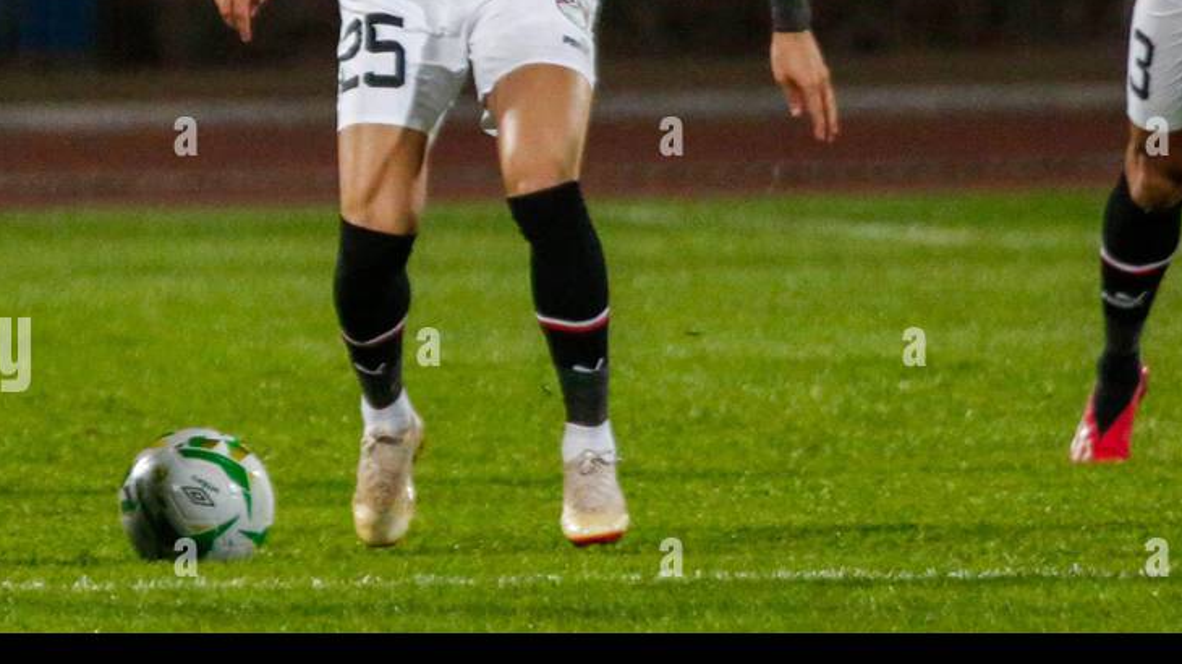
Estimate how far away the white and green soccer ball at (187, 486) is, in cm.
729.3
